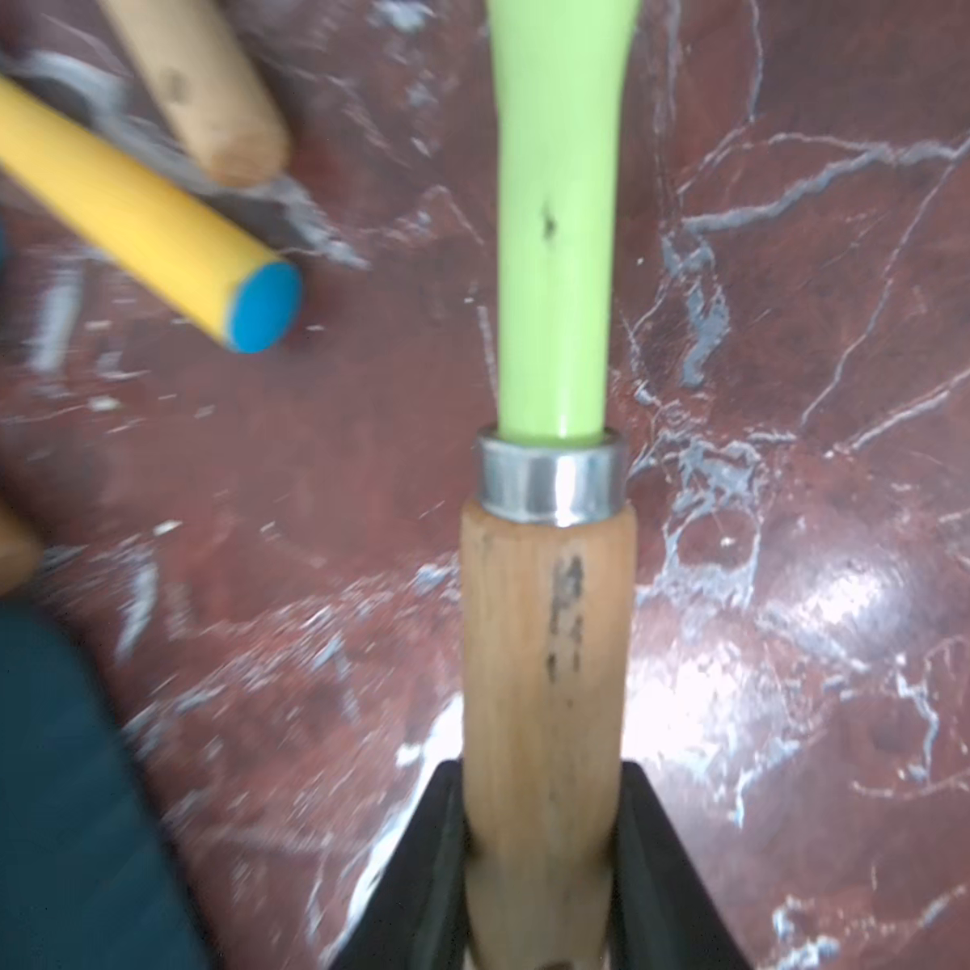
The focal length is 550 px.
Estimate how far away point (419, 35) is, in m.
0.142
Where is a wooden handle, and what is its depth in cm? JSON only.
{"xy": [545, 580], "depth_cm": 6.2}
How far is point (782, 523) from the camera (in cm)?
14.6
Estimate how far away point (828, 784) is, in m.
0.153
